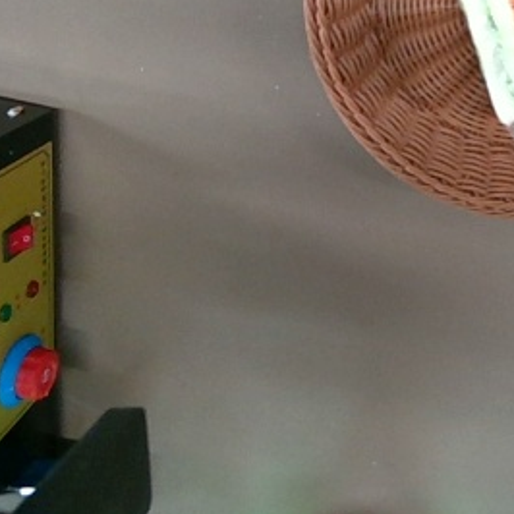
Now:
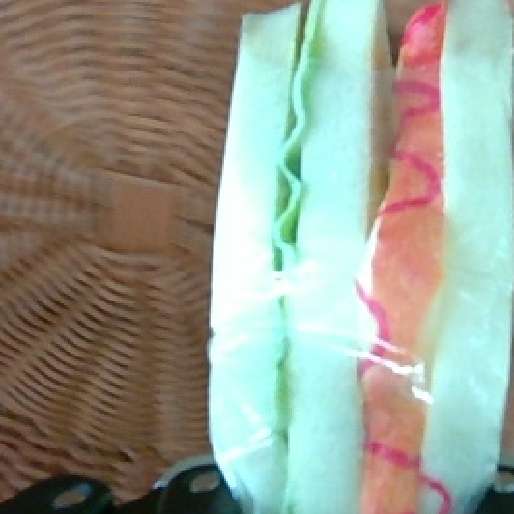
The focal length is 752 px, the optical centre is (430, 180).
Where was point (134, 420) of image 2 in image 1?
out of view
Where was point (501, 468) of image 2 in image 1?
on the gripper
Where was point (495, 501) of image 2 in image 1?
on the gripper
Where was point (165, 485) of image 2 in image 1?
on the gripper
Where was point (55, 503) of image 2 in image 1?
on the gripper
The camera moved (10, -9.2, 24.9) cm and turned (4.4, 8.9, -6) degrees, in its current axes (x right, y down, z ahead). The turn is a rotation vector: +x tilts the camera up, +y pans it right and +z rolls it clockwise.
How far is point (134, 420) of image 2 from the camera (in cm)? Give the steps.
Match in image 1: out of view, so can't triangulate
Estimated depth ≈ 29.7 cm
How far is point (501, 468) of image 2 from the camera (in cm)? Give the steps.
Match in image 1: it moves with the camera, so can't triangulate
Estimated depth ≈ 11.9 cm
